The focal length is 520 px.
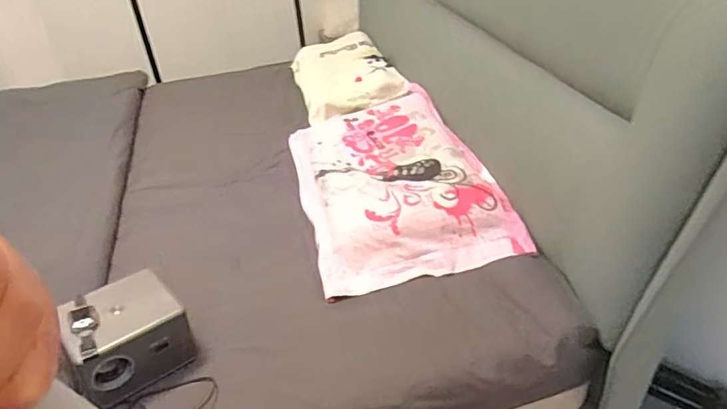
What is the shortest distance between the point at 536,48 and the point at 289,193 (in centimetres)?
120.0

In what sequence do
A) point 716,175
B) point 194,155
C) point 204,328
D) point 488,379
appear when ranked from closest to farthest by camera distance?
point 716,175 < point 488,379 < point 204,328 < point 194,155

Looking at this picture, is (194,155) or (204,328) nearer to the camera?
(204,328)

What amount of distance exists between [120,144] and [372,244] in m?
1.109

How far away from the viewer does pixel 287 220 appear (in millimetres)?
1389

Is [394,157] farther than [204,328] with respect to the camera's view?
Yes

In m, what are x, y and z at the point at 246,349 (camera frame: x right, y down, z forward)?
(-0.227, 0.281, 1.018)

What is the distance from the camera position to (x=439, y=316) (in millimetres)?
1060

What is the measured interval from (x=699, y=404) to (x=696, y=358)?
0.102 m

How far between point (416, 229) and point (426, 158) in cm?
28.5

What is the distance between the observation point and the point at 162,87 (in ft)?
6.580

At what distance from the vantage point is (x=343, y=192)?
1.349 metres

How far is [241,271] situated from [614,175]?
1247 millimetres

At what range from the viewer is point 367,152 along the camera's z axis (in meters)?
1.489

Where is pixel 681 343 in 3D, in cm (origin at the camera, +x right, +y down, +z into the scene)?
(69.0, 30.1, 113.8)

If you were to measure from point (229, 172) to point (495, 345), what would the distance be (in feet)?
3.235

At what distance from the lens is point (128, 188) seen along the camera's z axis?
5.388 feet

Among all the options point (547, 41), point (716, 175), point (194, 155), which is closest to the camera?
point (716, 175)

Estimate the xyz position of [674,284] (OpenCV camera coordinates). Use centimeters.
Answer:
(66.8, 17.1, 112.4)

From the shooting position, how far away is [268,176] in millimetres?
1596

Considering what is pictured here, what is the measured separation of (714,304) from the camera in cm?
108.7

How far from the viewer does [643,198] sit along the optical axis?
1634 mm

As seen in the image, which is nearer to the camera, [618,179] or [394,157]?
[394,157]
